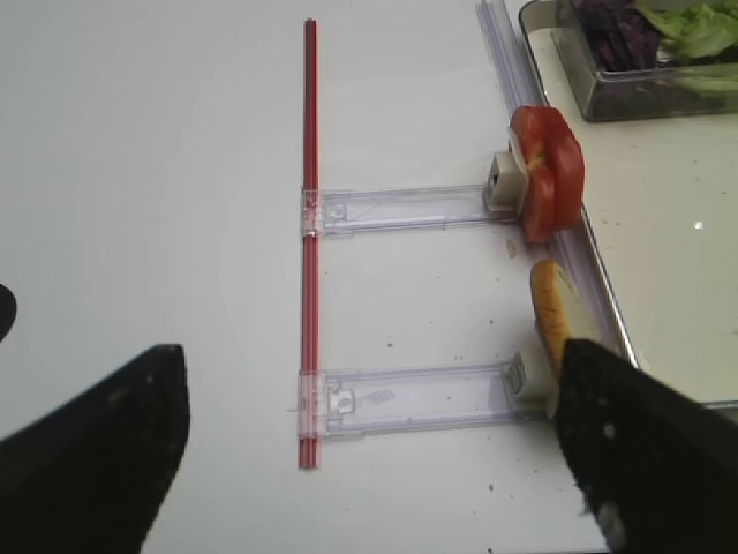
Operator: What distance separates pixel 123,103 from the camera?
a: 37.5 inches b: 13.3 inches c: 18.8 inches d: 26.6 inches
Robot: c
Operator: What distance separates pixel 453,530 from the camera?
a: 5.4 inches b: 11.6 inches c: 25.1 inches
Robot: b
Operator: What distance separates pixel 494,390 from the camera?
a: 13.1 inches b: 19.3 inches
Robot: a
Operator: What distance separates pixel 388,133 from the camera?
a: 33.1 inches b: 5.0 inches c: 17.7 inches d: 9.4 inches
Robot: c
